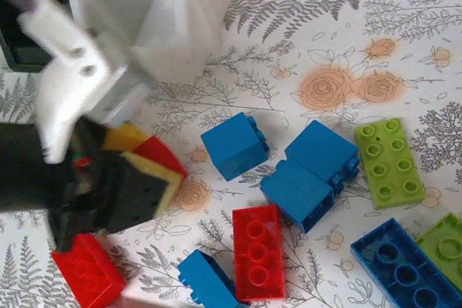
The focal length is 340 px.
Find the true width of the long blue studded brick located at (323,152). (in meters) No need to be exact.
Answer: Approximately 0.03 m
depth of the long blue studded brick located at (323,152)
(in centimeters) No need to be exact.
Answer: Approximately 23 cm
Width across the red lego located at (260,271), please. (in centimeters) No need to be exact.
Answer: Approximately 3 cm
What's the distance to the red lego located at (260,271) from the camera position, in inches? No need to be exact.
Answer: Approximately 9 in
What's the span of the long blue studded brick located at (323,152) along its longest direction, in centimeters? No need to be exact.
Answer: Approximately 5 cm
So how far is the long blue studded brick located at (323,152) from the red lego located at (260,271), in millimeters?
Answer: Approximately 91 mm
